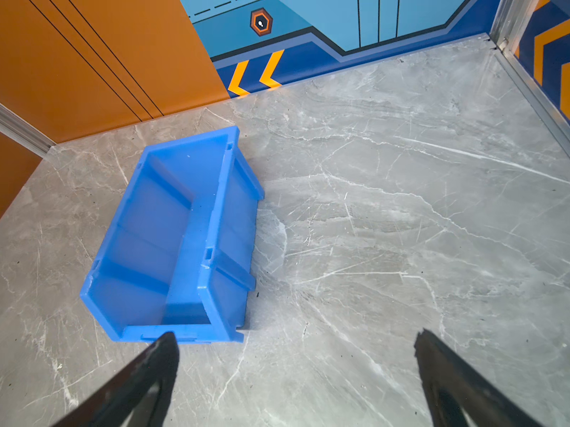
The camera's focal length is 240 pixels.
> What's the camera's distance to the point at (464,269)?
0.262 m or so.
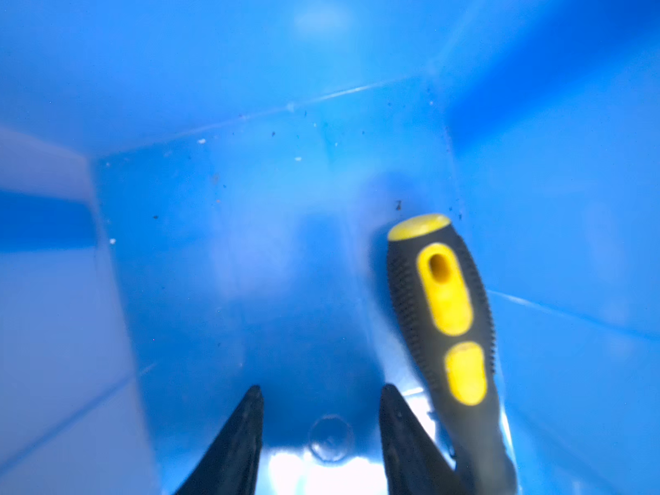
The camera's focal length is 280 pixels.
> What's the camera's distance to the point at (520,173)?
0.075 m or so.
